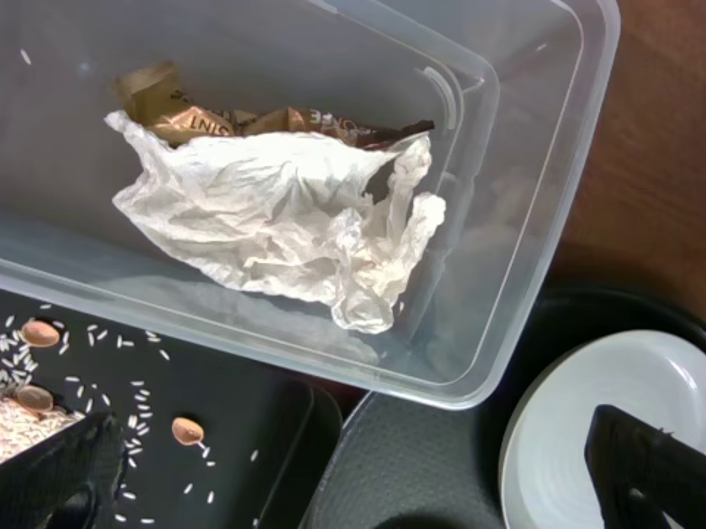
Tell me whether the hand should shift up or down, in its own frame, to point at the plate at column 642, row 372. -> down
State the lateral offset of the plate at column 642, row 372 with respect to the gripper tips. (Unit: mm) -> right 200 millimeters
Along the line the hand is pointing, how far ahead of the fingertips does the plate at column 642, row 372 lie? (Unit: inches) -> 8 inches
